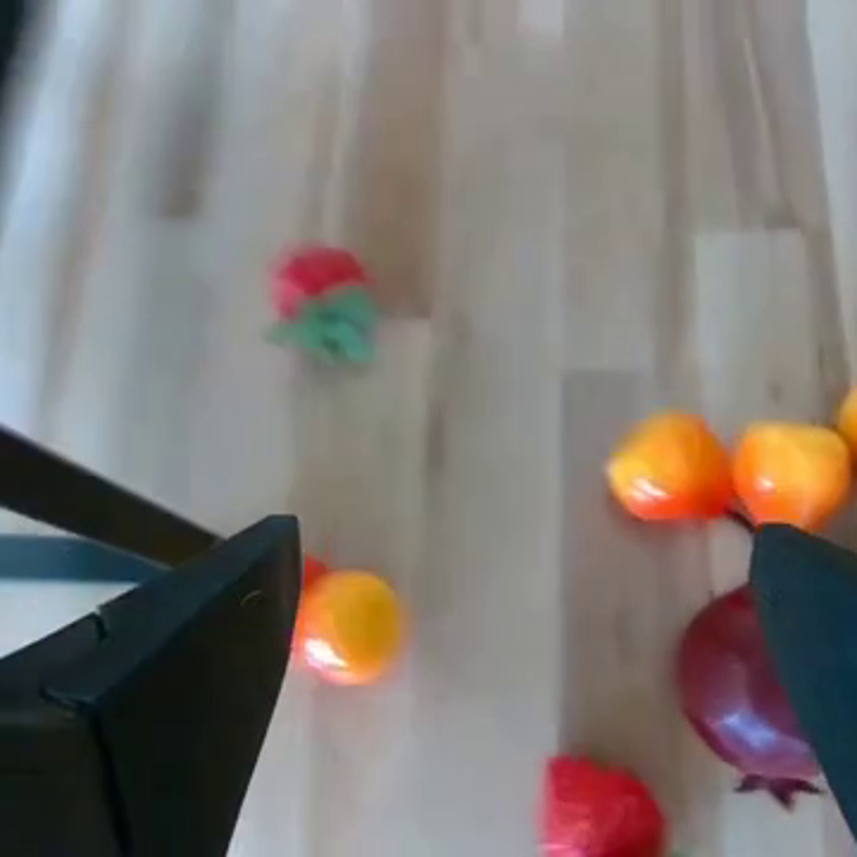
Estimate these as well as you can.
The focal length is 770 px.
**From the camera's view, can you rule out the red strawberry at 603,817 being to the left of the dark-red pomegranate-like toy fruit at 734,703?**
no

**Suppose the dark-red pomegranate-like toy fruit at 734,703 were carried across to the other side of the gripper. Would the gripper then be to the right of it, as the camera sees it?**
yes

